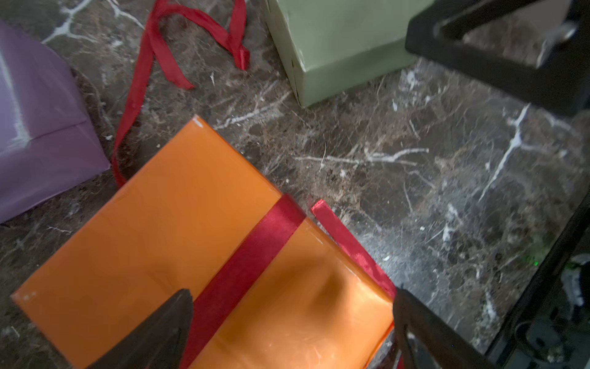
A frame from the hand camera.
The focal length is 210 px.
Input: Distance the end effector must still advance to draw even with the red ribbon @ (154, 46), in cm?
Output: Around 24.3 centimeters forward.
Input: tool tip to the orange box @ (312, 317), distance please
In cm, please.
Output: I'd put it at 3.4 centimeters.
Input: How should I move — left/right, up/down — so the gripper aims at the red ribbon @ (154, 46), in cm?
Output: Adjust 17.3 centimeters left and 11.5 centimeters up.
